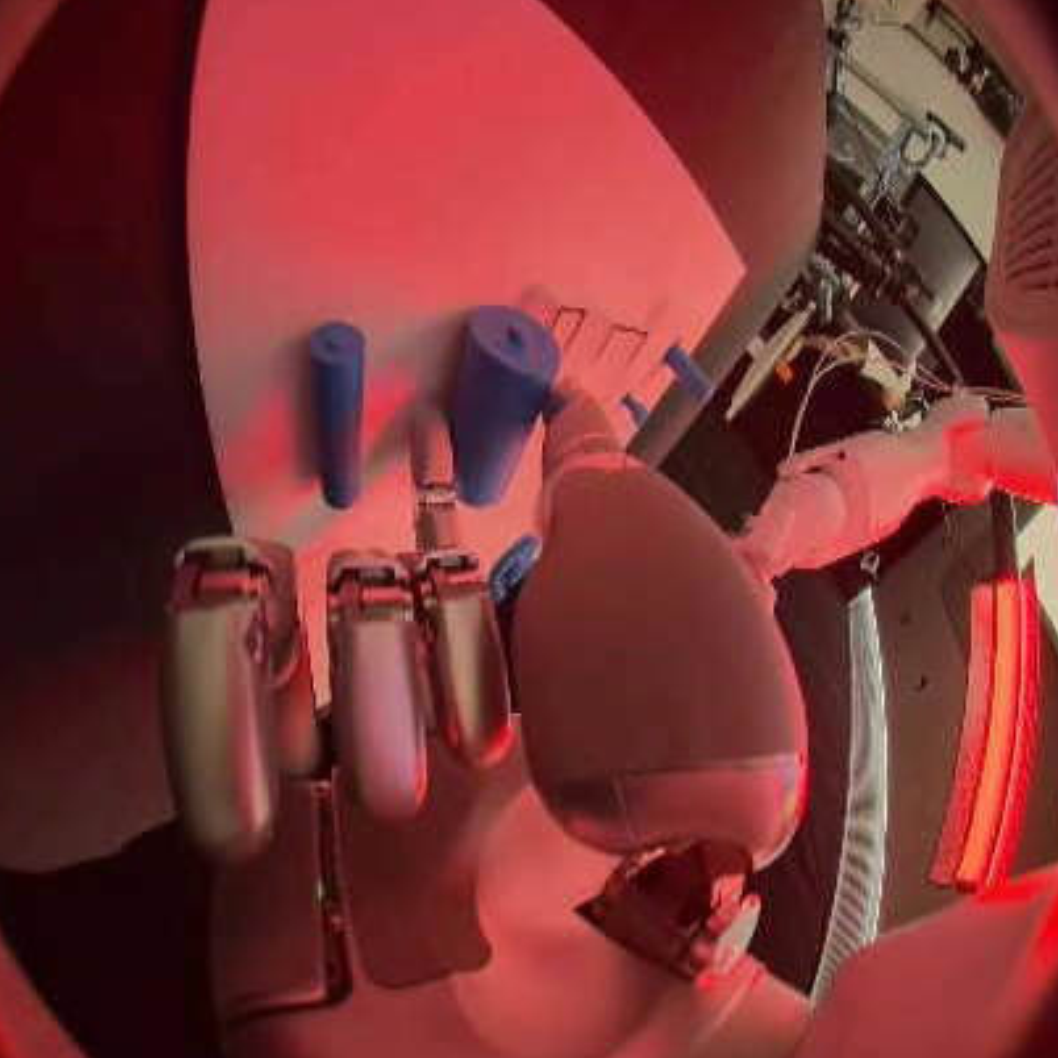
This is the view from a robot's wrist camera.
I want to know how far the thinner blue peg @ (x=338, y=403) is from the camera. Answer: 8.4 centimetres
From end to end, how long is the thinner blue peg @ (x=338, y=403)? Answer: 5.0 centimetres
